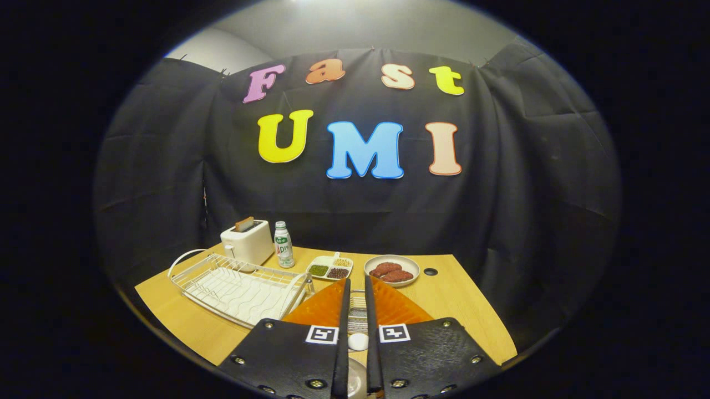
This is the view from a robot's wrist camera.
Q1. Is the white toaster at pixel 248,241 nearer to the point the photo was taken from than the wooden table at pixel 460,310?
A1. no

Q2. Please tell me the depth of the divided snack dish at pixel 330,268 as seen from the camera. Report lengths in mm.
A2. 622 mm

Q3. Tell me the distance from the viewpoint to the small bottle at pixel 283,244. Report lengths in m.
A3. 0.586 m

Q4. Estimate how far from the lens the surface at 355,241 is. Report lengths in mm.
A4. 879 mm

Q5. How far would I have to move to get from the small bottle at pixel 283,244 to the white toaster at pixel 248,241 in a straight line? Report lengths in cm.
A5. 12.9 cm

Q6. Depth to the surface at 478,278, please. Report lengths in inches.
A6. 31.6 in

